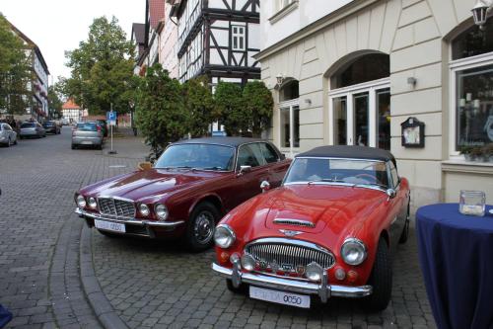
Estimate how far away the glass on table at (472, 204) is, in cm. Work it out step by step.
Endpoints: (459, 202), (486, 202)
Actual size ≈ 19.3 cm
Size in the image = 486 − 459 = 27 px
Focal length ≈ 470 px
Depth = focal length × actual size ÷ size in the image = 470 × 19.3 ÷ 27 = 336.0 cm
